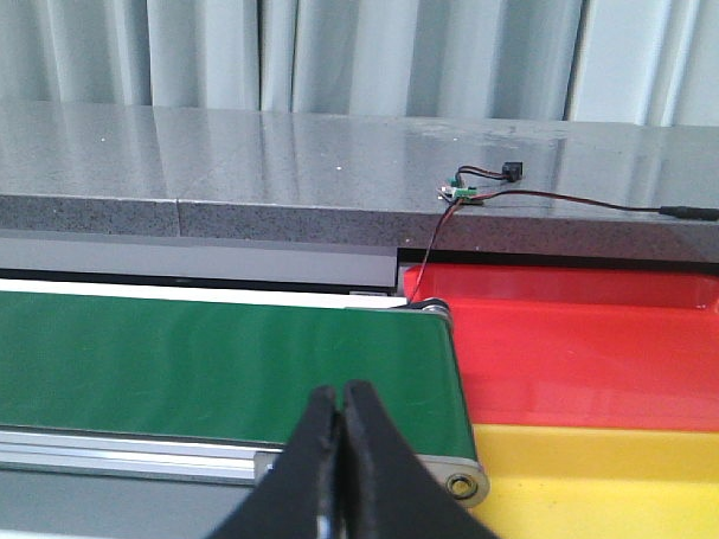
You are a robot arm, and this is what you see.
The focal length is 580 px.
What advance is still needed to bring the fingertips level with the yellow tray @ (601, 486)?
About 7.7 inches.

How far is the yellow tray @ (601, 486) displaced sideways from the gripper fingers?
Right 6.3 inches.

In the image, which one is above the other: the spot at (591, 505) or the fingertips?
The fingertips.

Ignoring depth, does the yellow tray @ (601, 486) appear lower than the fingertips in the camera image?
Yes.

